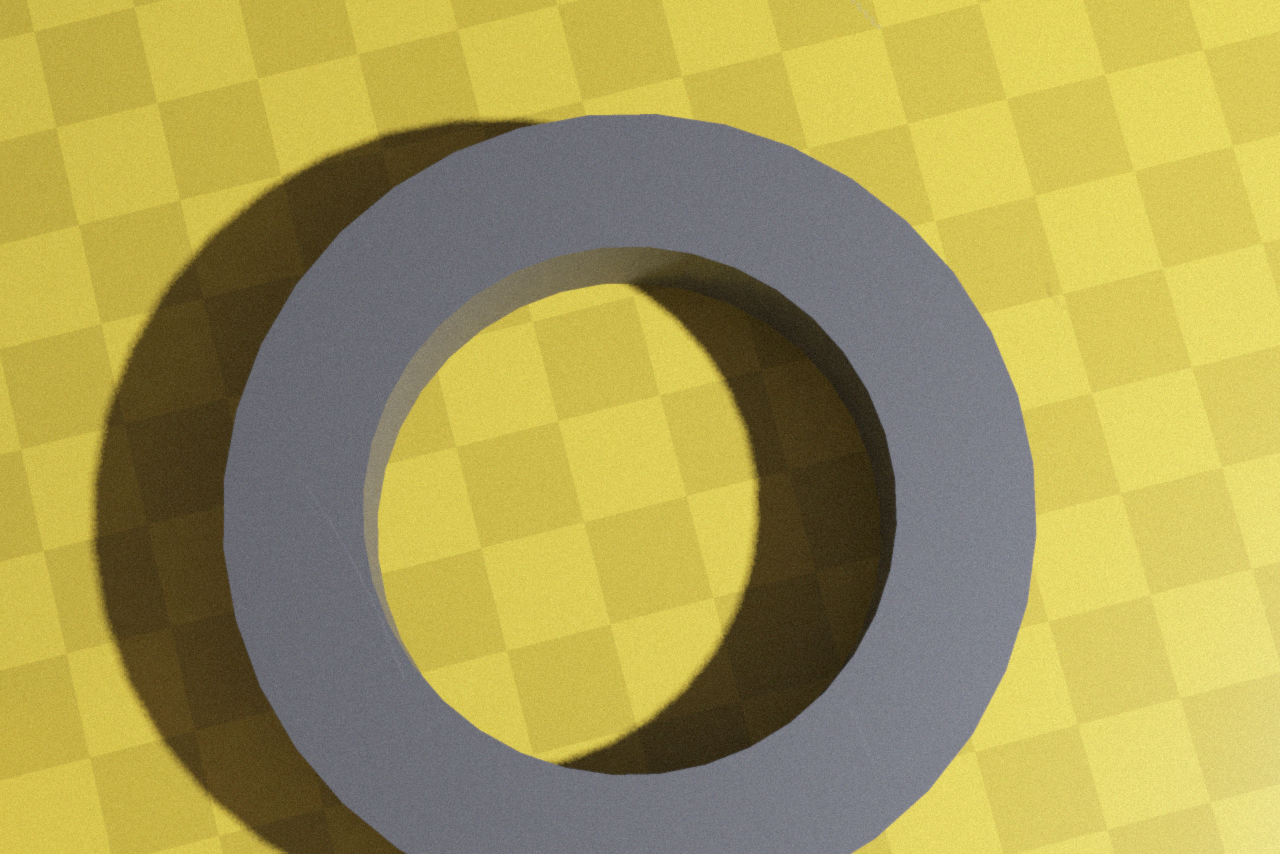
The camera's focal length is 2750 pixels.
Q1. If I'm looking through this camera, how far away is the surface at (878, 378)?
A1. Roughly 394 mm

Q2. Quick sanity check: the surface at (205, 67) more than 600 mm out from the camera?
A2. No

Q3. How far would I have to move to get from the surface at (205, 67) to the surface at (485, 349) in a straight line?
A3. Roughly 62 mm

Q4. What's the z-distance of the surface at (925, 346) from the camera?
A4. Roughly 395 mm

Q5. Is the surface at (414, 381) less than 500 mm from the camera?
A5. Yes

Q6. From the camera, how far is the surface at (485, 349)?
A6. Roughly 419 mm

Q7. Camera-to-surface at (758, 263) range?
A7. Roughly 397 mm

